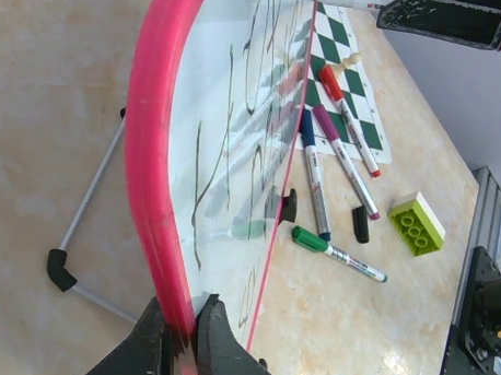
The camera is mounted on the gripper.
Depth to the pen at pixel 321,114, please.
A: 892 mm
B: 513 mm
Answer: B
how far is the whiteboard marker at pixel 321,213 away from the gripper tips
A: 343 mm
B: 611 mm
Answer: A
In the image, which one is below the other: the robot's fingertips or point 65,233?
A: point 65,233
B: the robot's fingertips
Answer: B
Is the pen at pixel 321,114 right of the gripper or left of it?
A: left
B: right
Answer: B
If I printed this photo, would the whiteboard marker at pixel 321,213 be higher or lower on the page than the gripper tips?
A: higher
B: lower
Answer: A
